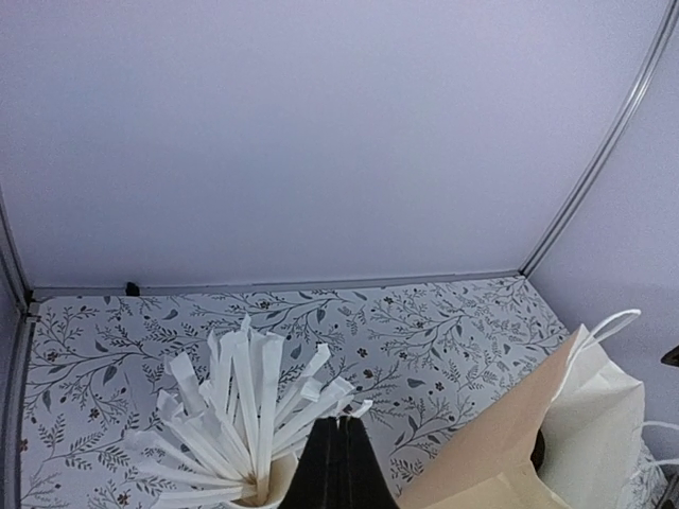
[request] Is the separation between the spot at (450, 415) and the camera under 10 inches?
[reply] No.
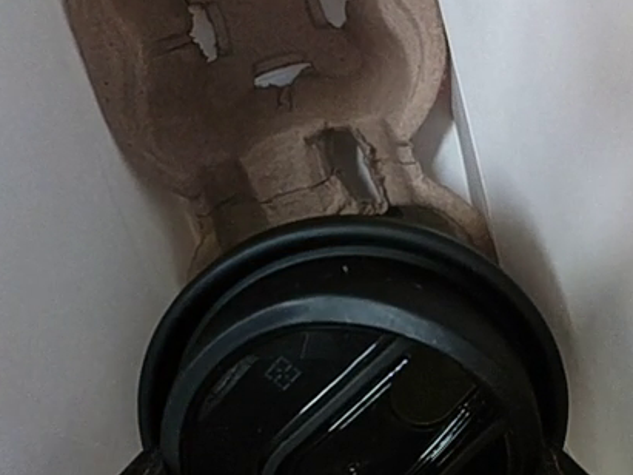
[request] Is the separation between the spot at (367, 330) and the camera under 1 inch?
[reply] No.
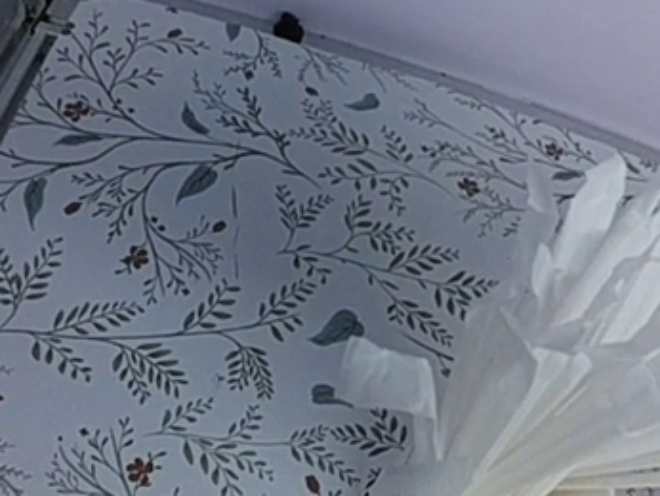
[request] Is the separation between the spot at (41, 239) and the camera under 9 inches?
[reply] No.
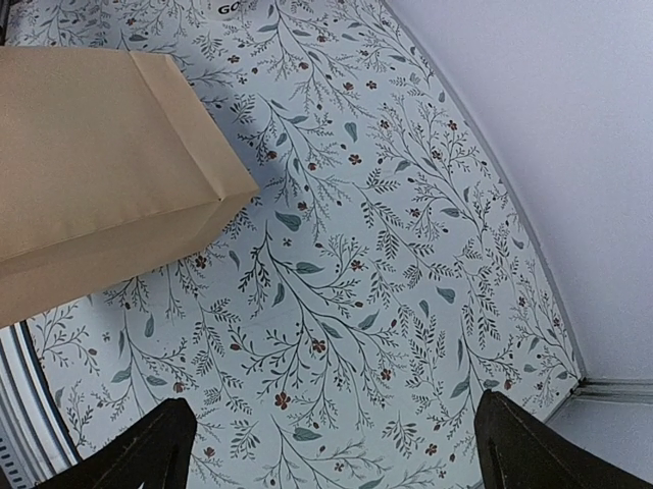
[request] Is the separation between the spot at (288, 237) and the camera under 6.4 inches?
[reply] No.
